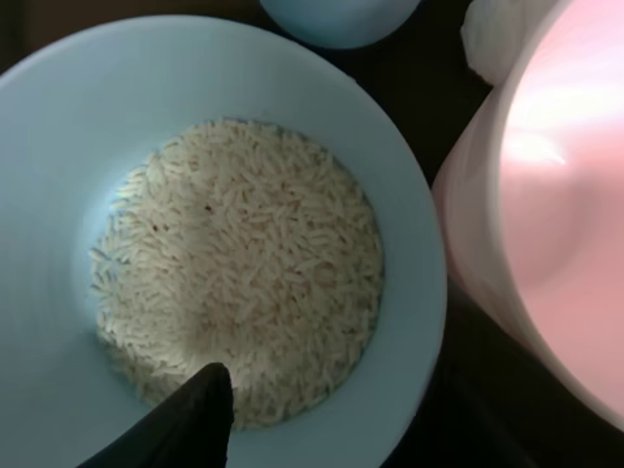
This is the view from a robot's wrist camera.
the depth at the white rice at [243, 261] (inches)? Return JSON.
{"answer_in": 5.1}
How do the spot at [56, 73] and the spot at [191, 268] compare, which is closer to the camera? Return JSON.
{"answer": "spot at [56, 73]"}
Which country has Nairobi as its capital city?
Kenya
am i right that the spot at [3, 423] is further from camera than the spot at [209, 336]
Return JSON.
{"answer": false}
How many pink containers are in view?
There is one pink container.
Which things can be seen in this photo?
A light blue bowl of rice, a pink container, part of another blue object, a whitish lump and dark gripper fingers.
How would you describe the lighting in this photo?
Dim and uneven, with shadows
